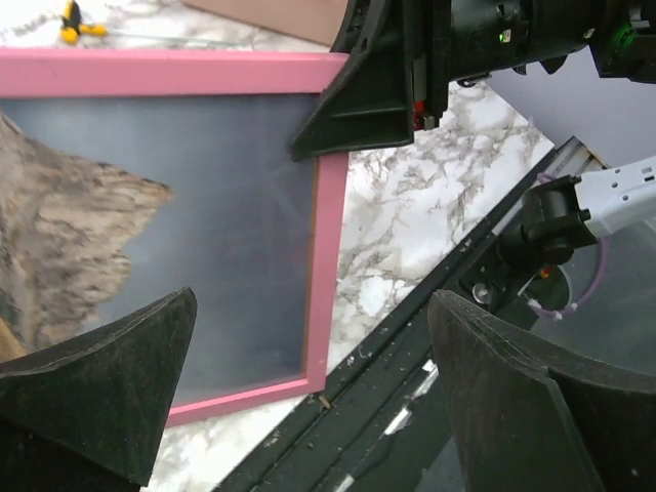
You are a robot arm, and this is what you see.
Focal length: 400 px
What is the direct line distance between the surface at (x=226, y=411) and the surface at (x=255, y=38)? Use centimetres. Answer: ~56.3 cm
I'd like the distance from the camera to the surface at (x=255, y=38). Use centimetres. Answer: ~64.7 cm
Need depth of the surface at (x=226, y=411) from the camera. Use centimetres. Answer: ~41.0 cm
What distance separates the surface at (x=29, y=284) from the camera? Use centimetres. Answer: ~26.9 cm
which one is more distant the surface at (x=394, y=376) or the surface at (x=560, y=76) Answer: the surface at (x=560, y=76)
Kindly provide the distance between the surface at (x=29, y=284) and the surface at (x=560, y=76). Use centimetres. Answer: ~78.6 cm
how far away is the surface at (x=281, y=94) from the camera in this shot
Use centimetres. Answer: ~24.6 cm
what is distance of the surface at (x=541, y=16) to the camera
Use centimetres. Answer: ~23.4 cm
